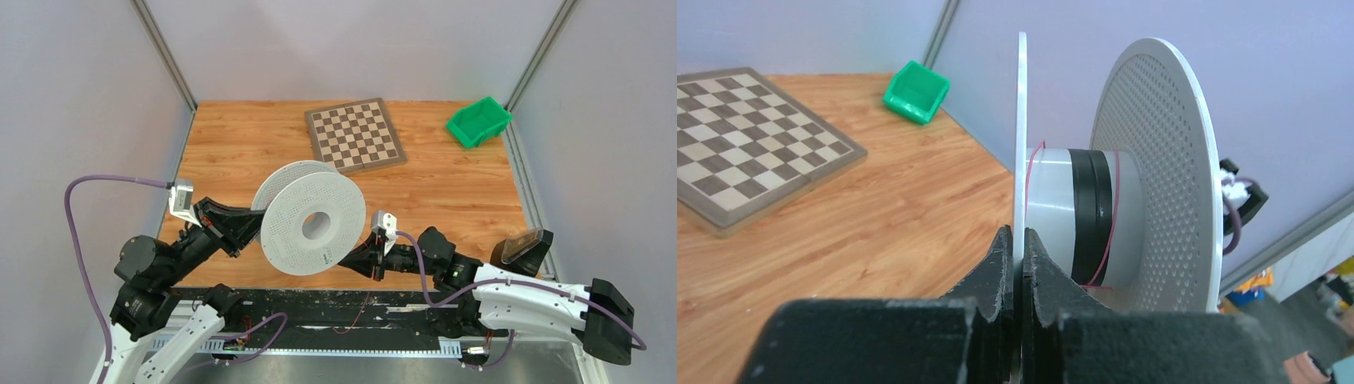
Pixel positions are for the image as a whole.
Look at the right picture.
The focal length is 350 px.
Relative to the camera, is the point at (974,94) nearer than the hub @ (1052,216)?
no
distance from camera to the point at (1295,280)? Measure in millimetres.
3090 millimetres or so.
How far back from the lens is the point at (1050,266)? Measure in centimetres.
10.0 centimetres or so.
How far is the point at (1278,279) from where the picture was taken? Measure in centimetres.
Estimated at 314.5 centimetres.
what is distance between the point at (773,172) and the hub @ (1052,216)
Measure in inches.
It's about 21.5 inches.
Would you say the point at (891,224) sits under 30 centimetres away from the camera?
no
